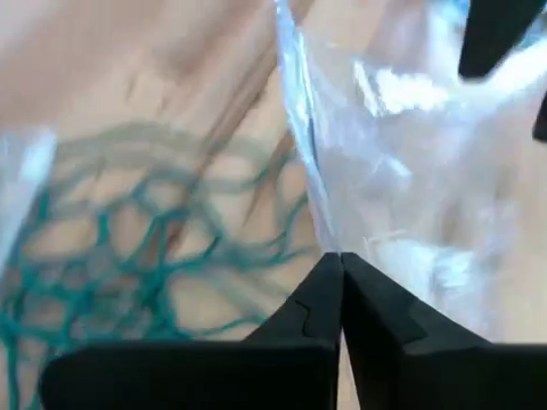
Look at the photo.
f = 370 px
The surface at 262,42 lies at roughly 26 centimeters from the camera.
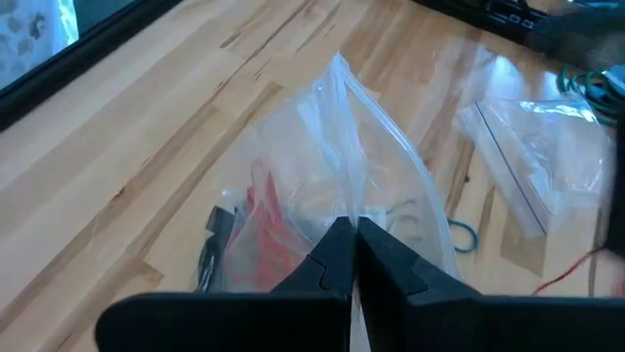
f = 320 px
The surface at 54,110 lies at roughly 33 centimeters from the camera.
